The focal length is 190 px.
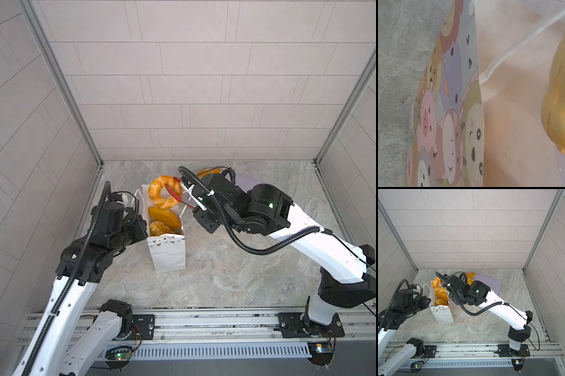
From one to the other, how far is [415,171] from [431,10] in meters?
0.350

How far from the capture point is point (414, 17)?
0.423 metres

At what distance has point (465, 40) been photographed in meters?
0.121

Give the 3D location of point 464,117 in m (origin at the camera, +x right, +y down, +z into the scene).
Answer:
(-0.004, 0.014, 0.109)

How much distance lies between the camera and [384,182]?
0.938 ft

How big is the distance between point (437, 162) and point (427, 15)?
1.209 feet

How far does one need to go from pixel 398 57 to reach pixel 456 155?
0.307m

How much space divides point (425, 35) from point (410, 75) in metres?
0.099

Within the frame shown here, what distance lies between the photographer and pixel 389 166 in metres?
0.298

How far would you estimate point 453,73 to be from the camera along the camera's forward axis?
13.3 centimetres

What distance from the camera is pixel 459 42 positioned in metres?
0.130

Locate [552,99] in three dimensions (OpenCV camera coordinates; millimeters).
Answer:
(39, 3, 88)

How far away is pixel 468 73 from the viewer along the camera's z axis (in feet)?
0.366

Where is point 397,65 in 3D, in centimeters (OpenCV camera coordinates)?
(-14.1, -4.6, 36.7)

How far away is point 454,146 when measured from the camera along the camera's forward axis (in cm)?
11.8

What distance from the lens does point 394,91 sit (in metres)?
0.347
